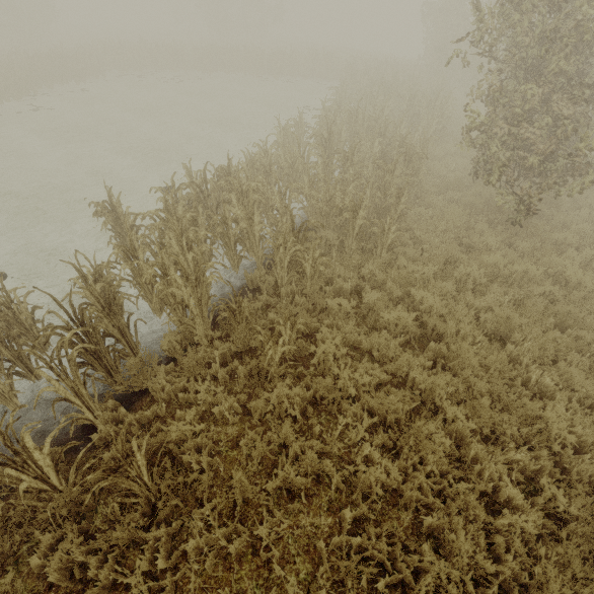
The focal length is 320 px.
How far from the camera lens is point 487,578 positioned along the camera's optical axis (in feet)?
11.6

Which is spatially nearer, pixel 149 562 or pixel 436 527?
pixel 149 562

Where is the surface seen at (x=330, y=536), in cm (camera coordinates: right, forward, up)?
(40, 380, -283)

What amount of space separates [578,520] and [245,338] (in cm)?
503

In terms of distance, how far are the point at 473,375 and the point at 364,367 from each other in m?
1.72

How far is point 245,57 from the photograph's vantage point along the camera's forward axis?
1061 inches

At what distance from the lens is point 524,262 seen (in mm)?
7392

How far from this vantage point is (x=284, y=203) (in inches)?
314

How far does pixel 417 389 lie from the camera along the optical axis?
204 inches

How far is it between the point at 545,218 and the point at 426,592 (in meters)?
9.82

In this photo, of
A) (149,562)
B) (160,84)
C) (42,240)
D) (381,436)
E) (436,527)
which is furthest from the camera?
(160,84)

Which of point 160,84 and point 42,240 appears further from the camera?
point 160,84

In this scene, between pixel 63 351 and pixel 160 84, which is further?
pixel 160 84

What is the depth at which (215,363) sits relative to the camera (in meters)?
5.53

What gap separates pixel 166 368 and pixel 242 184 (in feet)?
15.0

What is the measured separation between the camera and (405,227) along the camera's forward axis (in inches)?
341

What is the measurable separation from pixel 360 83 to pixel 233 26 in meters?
28.0

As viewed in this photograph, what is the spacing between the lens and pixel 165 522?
3.83 m

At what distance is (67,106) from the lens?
1965 centimetres

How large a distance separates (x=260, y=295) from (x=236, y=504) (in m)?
3.93

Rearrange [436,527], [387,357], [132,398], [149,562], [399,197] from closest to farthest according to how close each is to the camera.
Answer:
[149,562], [436,527], [132,398], [387,357], [399,197]

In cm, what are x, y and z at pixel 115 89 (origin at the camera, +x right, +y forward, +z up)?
(-1287, 2324, 1466)
